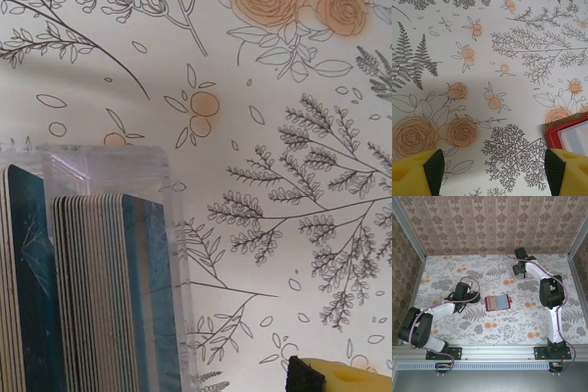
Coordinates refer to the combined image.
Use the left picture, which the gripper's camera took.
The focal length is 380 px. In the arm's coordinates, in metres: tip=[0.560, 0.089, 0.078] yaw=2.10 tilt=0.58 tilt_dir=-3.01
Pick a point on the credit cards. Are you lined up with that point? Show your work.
Credit cards: pixel (101, 332)
Where the gripper would land: (118, 337)
Error right in the image ≈ -0.015 m
Error up in the image ≈ 0.014 m
Image right, in the arm's axes = (cos(yaw), sin(yaw)) = (cos(2.10), sin(2.10)) = (-0.505, 0.863)
Image up, in the arm's axes = (-sin(yaw), cos(yaw)) = (-0.863, -0.505)
Move = error right · image right + error up · image up = -0.015 · (-0.505, 0.863) + 0.014 · (-0.863, -0.505) = (-0.005, -0.020) m
Goal = tip + move = (0.560, 0.089) + (-0.005, -0.020) = (0.555, 0.069) m
Length of the move = √((-0.005)² + (-0.020)²) = 0.021 m
Lined up (within 0.02 m)? 0.021 ≥ 0.02, so no
